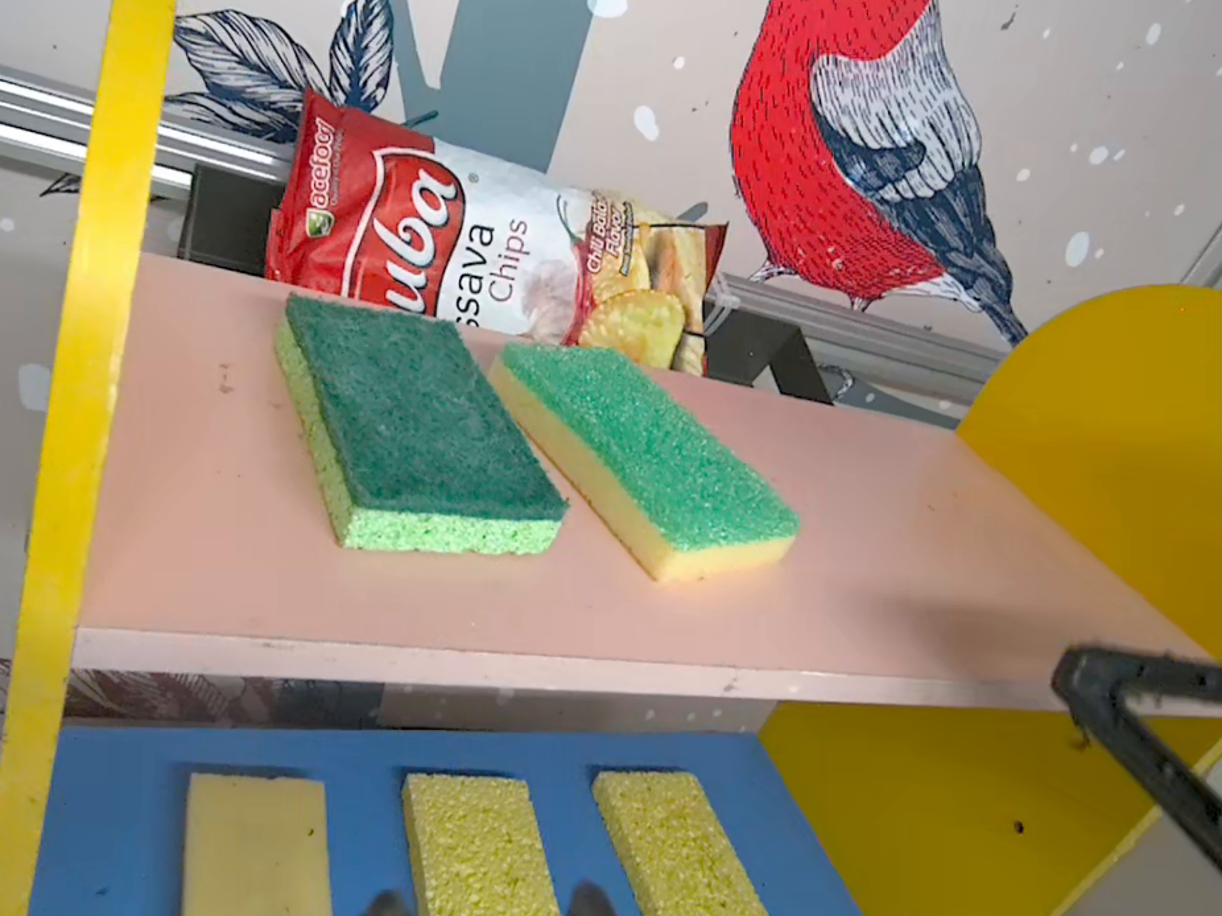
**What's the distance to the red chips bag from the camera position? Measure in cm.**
45.1

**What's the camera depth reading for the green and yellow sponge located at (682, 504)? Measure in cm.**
31.0

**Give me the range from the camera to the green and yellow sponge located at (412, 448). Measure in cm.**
27.6

